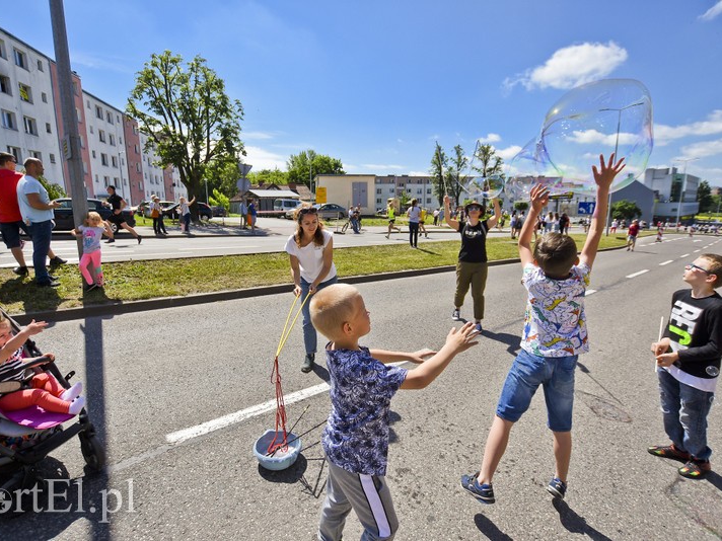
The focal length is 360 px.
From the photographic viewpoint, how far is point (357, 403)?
1.71m

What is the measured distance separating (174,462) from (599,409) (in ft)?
13.1

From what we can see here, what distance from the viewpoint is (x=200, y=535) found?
2088mm

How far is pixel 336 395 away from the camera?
1.77 m

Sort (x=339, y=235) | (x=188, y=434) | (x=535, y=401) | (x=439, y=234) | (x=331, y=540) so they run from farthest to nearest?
(x=439, y=234) → (x=339, y=235) → (x=535, y=401) → (x=188, y=434) → (x=331, y=540)

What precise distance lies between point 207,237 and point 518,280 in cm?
1455

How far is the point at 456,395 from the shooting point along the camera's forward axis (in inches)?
154

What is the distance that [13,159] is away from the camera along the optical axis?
254 inches

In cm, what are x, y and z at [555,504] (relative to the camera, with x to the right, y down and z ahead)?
(131, 158, 252)

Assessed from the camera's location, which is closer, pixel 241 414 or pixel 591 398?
pixel 241 414

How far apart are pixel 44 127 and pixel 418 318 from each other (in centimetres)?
4108

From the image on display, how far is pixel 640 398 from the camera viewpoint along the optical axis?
4.08m

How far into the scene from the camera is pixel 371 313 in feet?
22.5

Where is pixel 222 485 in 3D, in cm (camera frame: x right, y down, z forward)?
(-97, 150, 248)

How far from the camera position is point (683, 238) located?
130 ft

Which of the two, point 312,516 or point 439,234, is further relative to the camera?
point 439,234

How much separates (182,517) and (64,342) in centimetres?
384

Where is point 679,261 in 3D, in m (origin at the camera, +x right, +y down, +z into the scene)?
(15.33, -0.43, 18.27)

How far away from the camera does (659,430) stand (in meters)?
3.45

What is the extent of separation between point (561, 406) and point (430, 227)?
1278 inches

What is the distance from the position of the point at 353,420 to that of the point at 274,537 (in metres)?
1.04

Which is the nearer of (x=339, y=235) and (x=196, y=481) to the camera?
(x=196, y=481)

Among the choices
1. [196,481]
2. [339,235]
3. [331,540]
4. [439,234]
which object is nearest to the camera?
[331,540]
